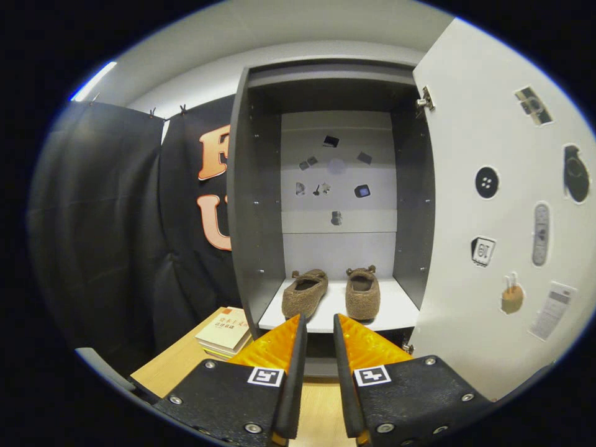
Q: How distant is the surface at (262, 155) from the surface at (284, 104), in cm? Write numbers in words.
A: twenty-one centimetres
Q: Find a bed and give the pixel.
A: not in the image
